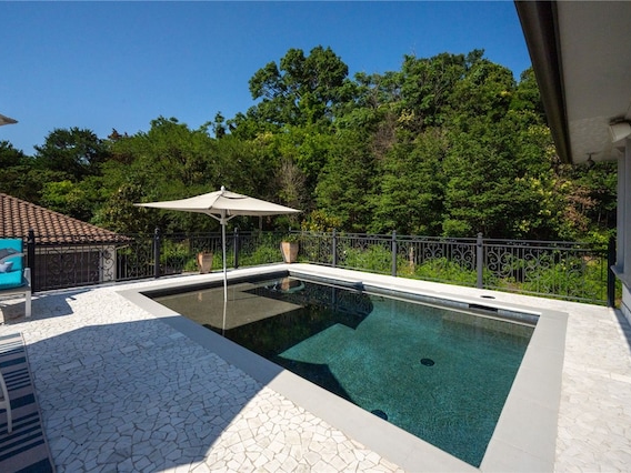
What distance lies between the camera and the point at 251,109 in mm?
25566

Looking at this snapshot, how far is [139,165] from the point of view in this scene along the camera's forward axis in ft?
41.2

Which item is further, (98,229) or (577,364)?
(98,229)

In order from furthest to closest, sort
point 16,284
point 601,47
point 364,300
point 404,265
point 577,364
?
1. point 404,265
2. point 364,300
3. point 16,284
4. point 577,364
5. point 601,47

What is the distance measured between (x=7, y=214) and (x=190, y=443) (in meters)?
14.5

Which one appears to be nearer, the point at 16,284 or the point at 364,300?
the point at 16,284

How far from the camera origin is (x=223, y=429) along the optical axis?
2.27 meters

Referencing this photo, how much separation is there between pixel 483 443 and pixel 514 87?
19.6m

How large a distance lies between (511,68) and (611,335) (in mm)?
20202

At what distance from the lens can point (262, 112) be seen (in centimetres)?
2464

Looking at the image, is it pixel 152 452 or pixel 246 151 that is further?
pixel 246 151

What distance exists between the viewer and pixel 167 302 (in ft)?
21.5

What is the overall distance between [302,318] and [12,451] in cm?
405

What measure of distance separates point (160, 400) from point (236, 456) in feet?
3.47

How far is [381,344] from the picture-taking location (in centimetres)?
454

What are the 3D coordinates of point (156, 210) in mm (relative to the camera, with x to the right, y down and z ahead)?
(-6701, -1098, 13327)

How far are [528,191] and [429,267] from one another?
3763mm

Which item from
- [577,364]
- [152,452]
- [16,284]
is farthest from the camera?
[16,284]

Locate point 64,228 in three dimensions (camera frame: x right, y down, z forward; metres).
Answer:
(-9.35, -0.31, 11.76)

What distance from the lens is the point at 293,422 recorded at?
2.36 metres

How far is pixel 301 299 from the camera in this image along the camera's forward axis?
697 centimetres

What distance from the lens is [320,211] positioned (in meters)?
13.1

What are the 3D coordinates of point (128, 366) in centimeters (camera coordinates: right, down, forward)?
(-194, 135, 329)
